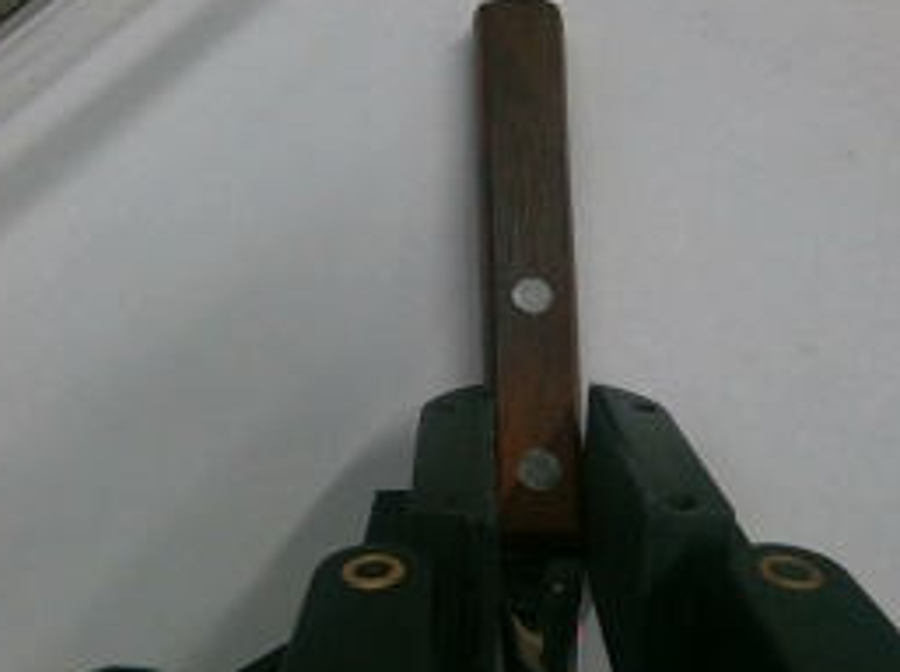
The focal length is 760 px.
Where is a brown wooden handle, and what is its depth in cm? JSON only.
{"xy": [516, 26], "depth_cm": 12.0}
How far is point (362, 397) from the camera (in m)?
0.119
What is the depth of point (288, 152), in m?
0.134
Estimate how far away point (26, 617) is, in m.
0.106
